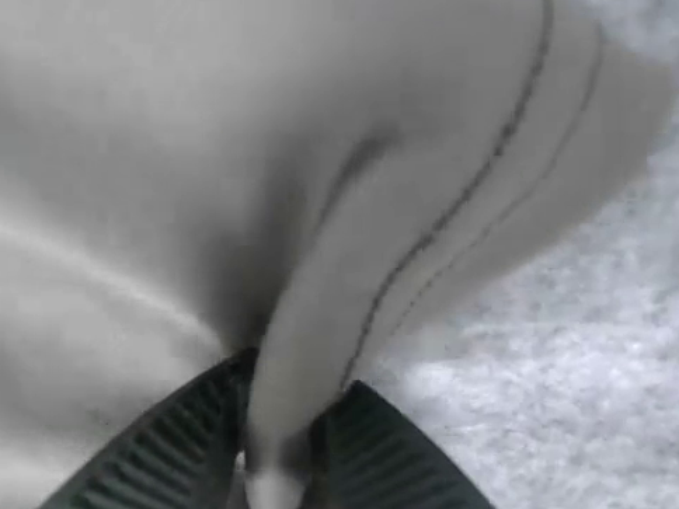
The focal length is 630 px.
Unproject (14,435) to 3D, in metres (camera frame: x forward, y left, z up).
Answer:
(0.144, 0.075, -0.042)

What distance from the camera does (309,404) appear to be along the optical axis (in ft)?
0.41

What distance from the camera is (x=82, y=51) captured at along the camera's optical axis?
0.336 feet

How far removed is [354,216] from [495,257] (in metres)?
0.03

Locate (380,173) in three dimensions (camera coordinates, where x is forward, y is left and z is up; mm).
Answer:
(106, -7, 14)

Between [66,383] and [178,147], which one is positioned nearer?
[178,147]

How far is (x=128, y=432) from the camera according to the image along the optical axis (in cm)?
10.0

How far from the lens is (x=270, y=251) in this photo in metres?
0.12

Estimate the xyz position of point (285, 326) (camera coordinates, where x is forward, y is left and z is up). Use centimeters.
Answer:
(11.8, 1.0, -1.3)

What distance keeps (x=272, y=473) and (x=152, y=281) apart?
0.05m

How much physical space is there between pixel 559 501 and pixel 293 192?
9.2 centimetres

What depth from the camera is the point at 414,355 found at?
0.12 metres

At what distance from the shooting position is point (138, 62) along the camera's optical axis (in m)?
0.10

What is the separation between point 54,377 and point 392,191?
86mm

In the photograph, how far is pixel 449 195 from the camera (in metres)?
0.11

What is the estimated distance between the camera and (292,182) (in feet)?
0.36

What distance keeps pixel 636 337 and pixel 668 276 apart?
0.01 meters

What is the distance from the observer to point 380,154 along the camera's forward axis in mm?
105

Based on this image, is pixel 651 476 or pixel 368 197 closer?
pixel 368 197

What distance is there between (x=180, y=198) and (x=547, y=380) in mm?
78
